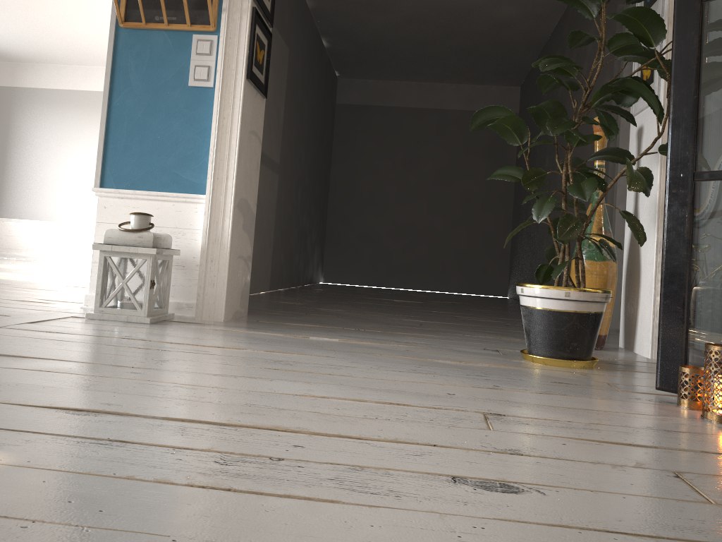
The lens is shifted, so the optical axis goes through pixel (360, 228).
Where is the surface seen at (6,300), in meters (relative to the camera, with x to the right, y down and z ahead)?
(-1.82, 0.37, 3.20)

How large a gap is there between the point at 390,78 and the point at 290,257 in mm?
3606

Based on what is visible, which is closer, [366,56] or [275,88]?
[275,88]

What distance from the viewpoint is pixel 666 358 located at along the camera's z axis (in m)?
1.88

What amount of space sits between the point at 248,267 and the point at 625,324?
6.40ft

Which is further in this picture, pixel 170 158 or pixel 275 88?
pixel 275 88

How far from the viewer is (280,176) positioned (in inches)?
232

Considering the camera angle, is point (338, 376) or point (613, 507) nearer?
point (613, 507)

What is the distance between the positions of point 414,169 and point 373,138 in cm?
74

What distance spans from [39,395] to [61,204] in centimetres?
900

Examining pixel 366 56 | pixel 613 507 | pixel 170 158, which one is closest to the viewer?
pixel 613 507

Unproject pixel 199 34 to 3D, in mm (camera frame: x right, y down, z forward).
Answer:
(-795, -949, 3064)

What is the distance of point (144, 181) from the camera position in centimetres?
305

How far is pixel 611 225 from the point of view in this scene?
4.38 metres

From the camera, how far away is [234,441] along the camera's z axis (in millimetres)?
1090

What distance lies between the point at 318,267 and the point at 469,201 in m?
2.34

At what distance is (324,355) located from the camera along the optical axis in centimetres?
215

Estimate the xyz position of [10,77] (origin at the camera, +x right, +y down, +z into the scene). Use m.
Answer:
(-5.40, -2.32, 9.60)

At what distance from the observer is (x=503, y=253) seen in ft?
28.8

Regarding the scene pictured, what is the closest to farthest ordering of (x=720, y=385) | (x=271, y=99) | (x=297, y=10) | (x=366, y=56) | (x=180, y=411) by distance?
(x=180, y=411), (x=720, y=385), (x=271, y=99), (x=297, y=10), (x=366, y=56)

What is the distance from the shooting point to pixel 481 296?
851 cm

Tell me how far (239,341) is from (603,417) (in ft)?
4.39

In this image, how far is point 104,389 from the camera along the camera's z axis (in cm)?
140
